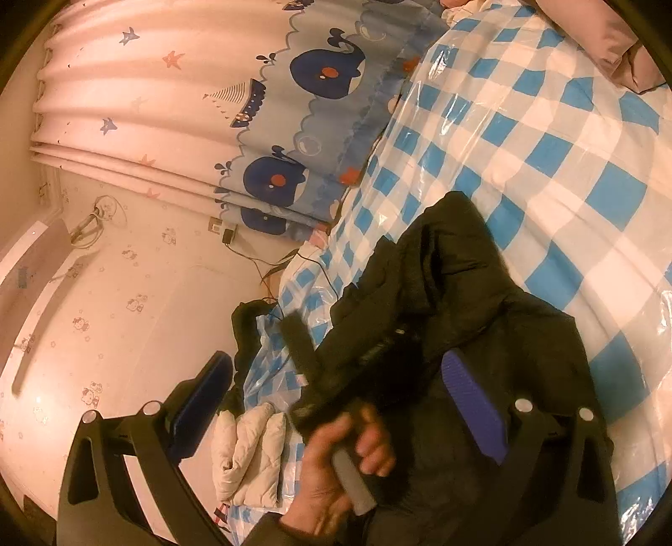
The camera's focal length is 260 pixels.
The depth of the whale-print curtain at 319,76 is sixty-five centimetres.
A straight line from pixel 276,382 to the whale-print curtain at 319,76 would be one hundred one centimetres long.
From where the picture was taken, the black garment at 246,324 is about eighty-seven centimetres away.
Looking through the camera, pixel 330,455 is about twenty centimetres away.
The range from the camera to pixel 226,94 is sixty-seven centimetres.
